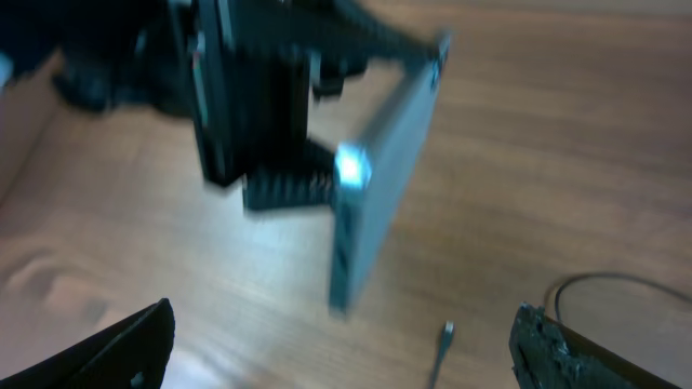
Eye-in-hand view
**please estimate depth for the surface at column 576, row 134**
about 46.8 cm

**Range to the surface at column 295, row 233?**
about 51.0 cm

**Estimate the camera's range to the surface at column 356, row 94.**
about 56.7 cm

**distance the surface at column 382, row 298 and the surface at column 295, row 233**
about 15.3 cm

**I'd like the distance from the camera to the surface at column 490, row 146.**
about 48.9 cm

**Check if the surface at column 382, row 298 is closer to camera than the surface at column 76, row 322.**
yep

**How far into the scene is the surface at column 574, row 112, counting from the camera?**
about 47.8 cm

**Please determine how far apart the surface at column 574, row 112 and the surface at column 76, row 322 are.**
about 80.2 cm

